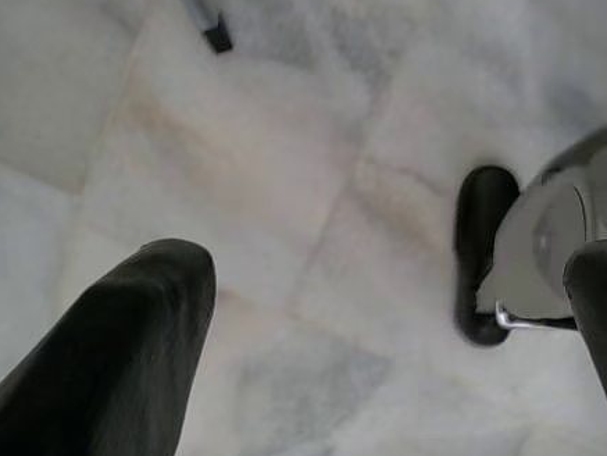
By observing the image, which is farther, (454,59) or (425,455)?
(425,455)

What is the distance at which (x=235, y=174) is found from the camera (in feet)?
1.938

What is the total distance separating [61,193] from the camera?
61.9 centimetres

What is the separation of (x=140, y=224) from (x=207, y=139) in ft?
0.380

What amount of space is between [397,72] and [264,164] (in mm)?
162

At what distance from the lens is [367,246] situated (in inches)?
23.04

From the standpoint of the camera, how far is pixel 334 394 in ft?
2.023

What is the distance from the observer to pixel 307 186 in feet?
1.911

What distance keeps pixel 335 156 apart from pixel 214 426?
1.068ft

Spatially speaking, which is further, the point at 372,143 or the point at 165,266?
the point at 372,143

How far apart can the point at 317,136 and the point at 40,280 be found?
1.115ft

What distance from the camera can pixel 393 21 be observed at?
0.544 m

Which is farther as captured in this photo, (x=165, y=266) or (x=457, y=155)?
(x=457, y=155)

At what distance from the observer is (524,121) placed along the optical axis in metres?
0.543

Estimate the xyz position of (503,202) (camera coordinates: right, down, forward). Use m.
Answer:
(0.195, -0.025, 0.537)

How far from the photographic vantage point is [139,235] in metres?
0.616

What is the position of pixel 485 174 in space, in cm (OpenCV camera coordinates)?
(18.1, -5.3, 54.8)

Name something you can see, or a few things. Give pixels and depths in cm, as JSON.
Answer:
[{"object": "pale marble floor", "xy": [325, 79], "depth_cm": 55.9}]
